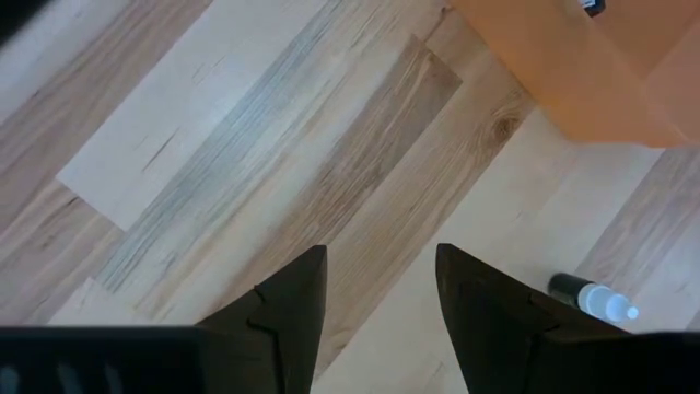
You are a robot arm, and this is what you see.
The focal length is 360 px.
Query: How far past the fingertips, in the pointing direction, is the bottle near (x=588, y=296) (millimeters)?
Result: About 64 mm
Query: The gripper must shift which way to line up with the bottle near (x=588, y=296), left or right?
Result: Right
